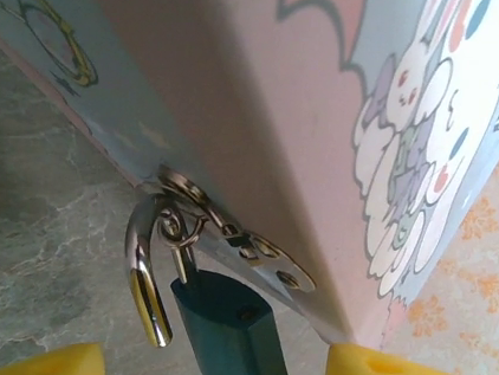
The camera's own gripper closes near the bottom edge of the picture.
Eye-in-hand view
Q: What's the left/right, up/down, in/out move that gets the jaws onto the padlock near (232,341) (millimeters)?
A: right by 3 mm / up by 8 mm / back by 1 mm
